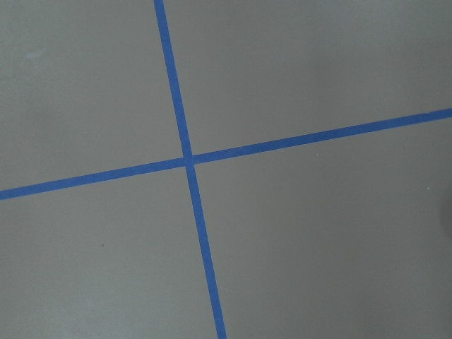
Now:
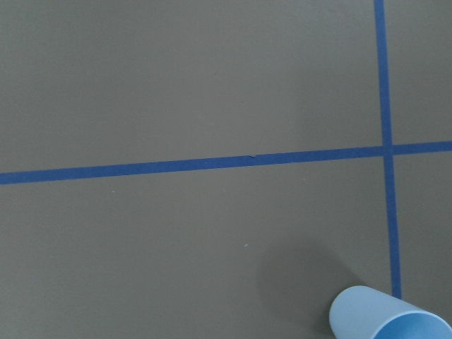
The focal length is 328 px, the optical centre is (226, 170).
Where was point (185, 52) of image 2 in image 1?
[361, 32]
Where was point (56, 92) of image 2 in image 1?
[262, 79]
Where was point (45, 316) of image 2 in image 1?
[272, 259]
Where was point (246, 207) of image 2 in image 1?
[424, 157]
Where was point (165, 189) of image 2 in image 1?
[356, 148]
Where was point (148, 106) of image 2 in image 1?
[336, 81]
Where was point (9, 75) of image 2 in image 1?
[225, 70]
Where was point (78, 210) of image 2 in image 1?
[289, 173]
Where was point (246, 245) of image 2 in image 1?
[426, 188]
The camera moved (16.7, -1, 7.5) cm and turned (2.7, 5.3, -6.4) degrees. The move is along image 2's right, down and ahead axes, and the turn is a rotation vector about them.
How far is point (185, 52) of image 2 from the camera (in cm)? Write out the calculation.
Match in image 1: (361, 32)
Lens distortion: small
With the camera's turn undone = (361, 32) rotated by (-2.7, -5.3, 6.4) degrees = (338, 68)
Disparity in x = 338 - 185 = 153 px
Pixels from centre = 338 - 226 = 112 px
Depth = (focal length * move right - pixels from centre * move ahead) / disparity = (328 * 16.7 - 112 * 7.5) / 153 = (5477.6 - 840) / 153 = 4637.6 / 153 = 30.3 cm
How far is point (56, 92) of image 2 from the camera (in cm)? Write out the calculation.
Match in image 1: (262, 79)
Lens distortion: small
With the camera's turn undone = (262, 79) rotated by (-2.7, -5.3, 6.4) degrees = (240, 99)
Disparity in x = 240 - 56 = 184 px
Pixels from centre = 240 - 226 = 14 px
Depth = (focal length * move right - pixels from centre * move ahead) / disparity = (328 * 16.7 - 14 * 7.5) / 184 = (5477.6 - 105) / 184 = 5372.6 / 184 = 29.2 cm
